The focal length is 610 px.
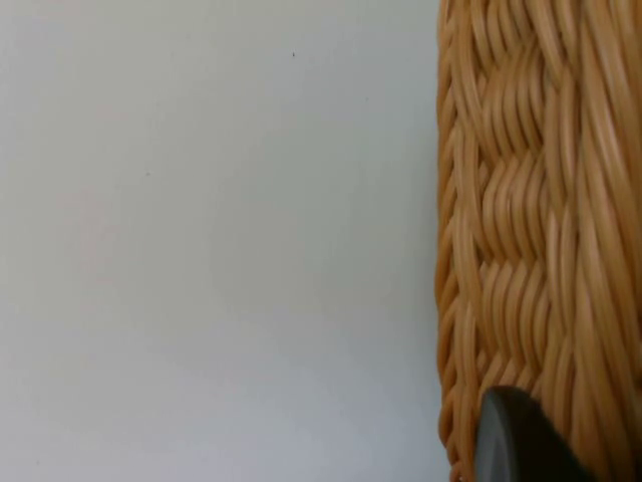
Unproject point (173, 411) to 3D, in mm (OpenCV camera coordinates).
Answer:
(-54, 57, 220)

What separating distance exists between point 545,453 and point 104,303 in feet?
0.520

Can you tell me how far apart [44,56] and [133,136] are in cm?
3.6

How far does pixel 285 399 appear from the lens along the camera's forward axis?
0.789 ft

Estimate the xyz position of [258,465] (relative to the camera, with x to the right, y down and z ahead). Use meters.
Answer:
(-0.025, 0.081, 0.235)

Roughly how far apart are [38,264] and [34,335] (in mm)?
23

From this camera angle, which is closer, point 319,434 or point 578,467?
point 578,467

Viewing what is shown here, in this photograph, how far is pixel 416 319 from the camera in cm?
25.1

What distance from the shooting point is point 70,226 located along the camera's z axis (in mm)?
204

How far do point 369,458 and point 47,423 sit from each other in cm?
12.3

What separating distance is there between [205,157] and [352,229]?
0.215ft

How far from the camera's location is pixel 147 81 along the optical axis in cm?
21.4

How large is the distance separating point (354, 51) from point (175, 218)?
100 millimetres

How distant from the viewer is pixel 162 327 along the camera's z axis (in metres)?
0.218

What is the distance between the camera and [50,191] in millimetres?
201

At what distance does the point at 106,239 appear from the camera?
0.209 m

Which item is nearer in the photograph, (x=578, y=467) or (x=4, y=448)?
(x=578, y=467)

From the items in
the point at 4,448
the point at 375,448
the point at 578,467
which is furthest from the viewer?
the point at 375,448

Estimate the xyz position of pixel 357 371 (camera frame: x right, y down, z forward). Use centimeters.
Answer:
(1.3, 4.8, 24.6)

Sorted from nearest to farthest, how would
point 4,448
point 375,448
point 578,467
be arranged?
point 578,467 < point 4,448 < point 375,448

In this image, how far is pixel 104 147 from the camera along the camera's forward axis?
20.8 cm

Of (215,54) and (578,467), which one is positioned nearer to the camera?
(578,467)

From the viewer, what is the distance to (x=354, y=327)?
245 mm
